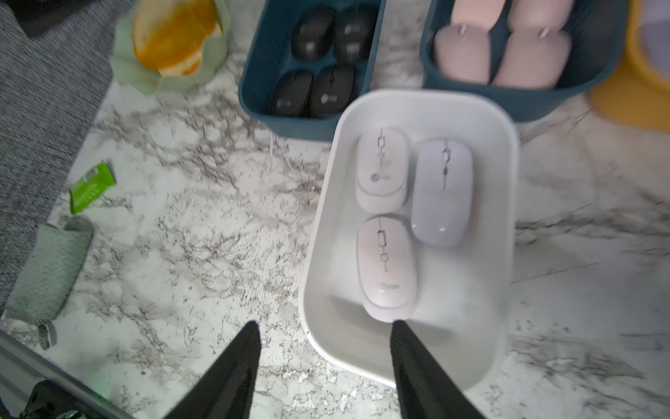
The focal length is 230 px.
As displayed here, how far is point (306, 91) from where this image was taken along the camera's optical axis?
31.5cm

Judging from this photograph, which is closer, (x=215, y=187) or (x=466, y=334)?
(x=466, y=334)

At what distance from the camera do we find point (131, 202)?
1.278 feet

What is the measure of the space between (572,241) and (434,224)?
13.2 cm

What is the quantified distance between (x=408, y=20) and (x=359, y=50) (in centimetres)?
10.4

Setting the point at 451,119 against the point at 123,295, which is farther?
the point at 123,295

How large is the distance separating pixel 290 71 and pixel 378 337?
33.4cm

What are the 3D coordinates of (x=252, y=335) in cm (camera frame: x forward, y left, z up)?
(8.7, 2.8, -4.5)

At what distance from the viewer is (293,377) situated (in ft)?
0.858

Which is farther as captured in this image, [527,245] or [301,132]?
[301,132]

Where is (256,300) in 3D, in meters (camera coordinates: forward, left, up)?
(0.294, 0.090, -0.112)

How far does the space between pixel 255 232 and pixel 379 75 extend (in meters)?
0.266

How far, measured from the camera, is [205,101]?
406 millimetres

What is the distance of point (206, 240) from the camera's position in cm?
33.4

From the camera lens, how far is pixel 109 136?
44.8 centimetres

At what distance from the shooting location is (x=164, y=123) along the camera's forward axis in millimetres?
420

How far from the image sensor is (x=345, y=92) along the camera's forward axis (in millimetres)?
301

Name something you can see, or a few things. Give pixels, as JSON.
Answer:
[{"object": "white bin", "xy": [489, 181]}]
